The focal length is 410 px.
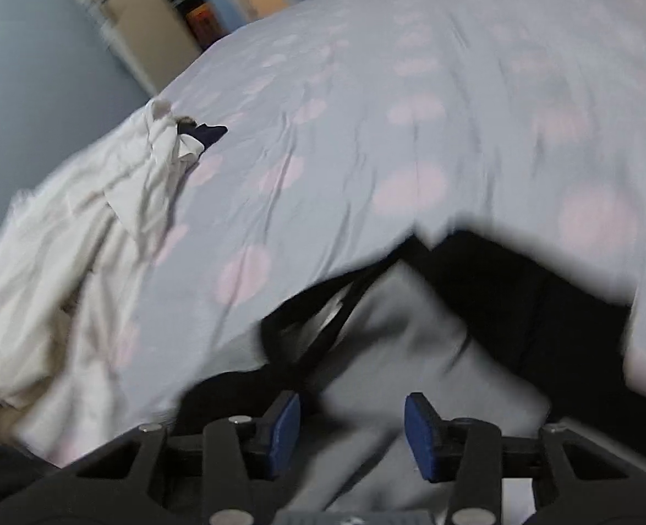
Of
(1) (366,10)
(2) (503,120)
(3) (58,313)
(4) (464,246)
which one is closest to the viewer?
(4) (464,246)

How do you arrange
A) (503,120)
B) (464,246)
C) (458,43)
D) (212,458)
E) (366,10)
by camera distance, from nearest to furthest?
(212,458) < (464,246) < (503,120) < (458,43) < (366,10)

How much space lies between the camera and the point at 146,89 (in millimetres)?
1934

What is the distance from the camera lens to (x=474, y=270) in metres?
0.272

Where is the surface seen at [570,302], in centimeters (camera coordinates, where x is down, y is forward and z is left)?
(2.3, 23.1, -15.9)

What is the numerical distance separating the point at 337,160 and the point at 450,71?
0.727 ft

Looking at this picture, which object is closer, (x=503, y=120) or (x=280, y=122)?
(x=503, y=120)

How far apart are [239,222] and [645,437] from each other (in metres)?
0.425

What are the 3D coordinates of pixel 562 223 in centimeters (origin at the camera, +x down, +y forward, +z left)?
(-3.4, 27.8, -18.2)

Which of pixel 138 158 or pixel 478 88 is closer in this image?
pixel 478 88

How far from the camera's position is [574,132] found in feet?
1.105

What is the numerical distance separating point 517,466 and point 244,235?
0.389 metres

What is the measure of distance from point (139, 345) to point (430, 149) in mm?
366

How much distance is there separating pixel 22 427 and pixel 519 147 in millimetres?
615

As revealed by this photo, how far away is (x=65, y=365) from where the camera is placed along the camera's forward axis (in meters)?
0.412

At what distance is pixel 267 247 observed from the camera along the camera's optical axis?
1.322 ft

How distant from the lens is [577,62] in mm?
415

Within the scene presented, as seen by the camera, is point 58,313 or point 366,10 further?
point 366,10

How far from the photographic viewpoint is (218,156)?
615mm

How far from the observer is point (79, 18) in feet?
5.216

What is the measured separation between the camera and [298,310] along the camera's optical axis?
298 mm

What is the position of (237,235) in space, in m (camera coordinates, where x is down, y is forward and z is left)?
(-0.030, 0.444, 0.093)

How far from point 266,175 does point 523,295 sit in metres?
0.348
